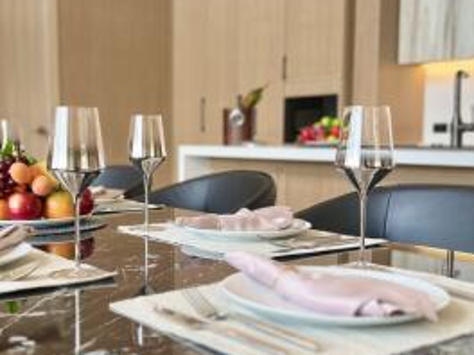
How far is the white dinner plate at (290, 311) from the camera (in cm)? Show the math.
Edge pixels: (220, 291), (450, 303)
Real size ≈ 25.1 cm
Size in pixels = √((450 - 220)² + (303 - 291)²) = 230 px
Focal length ≈ 690 px
Distance from the camera = focal length · real size / size in pixels = 690 · 25.1 / 230 = 75.3 cm
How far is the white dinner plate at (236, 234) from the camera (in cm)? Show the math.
Edge pixels: (181, 230), (311, 225)
Real size ≈ 23.6 cm
Size in pixels = √((311 - 181)² + (230 - 225)²) = 130 px
Distance from the camera = focal length · real size / size in pixels = 690 · 23.6 / 130 = 125.3 cm
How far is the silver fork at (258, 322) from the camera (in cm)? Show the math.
Edge pixels: (184, 294), (320, 351)
Real size ≈ 15.4 cm
Size in pixels = √((320 - 184)² + (351 - 294)²) = 147 px
Distance from the camera = focal length · real size / size in pixels = 690 · 15.4 / 147 = 72.3 cm
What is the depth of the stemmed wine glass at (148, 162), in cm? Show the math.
Edge pixels: (146, 114), (146, 231)
Real size ≈ 21.6 cm
Size in pixels = 231 - 114 = 117 px
Distance from the camera = focal length · real size / size in pixels = 690 · 21.6 / 117 = 127.4 cm
